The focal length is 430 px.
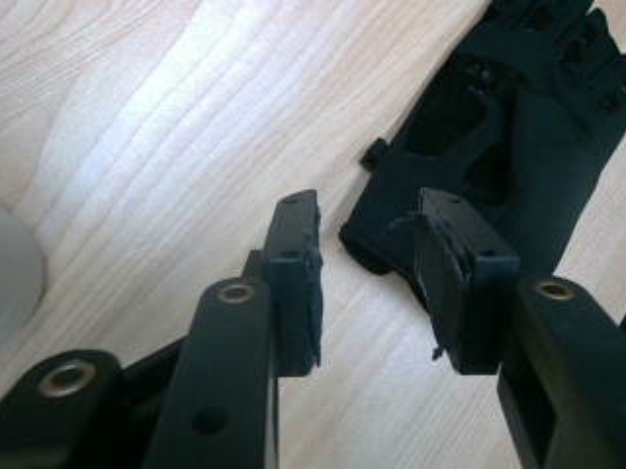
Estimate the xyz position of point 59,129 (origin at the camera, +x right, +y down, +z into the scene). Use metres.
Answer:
(-0.103, -0.043, 0.179)

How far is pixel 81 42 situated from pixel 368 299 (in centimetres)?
16.6

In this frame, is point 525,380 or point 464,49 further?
point 464,49

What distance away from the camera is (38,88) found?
18.0cm

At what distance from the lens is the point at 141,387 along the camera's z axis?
0.228ft

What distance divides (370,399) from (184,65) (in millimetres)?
166

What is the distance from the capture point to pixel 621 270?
0.204 meters

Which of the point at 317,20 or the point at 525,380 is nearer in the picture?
the point at 525,380

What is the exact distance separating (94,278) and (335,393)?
0.345ft

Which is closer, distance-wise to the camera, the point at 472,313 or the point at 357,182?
the point at 472,313

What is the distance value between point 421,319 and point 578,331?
125 millimetres

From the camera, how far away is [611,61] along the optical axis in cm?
21.1

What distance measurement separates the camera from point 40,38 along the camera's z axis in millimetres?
185

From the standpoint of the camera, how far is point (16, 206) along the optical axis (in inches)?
6.71

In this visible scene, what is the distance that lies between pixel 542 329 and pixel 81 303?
161 millimetres

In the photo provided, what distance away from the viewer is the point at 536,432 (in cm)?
6.6

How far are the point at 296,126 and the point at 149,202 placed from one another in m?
0.071

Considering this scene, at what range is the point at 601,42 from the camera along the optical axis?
0.693ft

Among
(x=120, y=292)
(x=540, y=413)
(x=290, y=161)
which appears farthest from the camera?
(x=290, y=161)

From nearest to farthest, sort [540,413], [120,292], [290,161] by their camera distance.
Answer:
[540,413], [120,292], [290,161]

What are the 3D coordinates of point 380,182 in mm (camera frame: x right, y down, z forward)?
(28, -22, 176)

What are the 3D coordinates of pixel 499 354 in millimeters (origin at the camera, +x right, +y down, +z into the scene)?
(37, 24, 82)

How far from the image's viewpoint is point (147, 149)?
182 mm
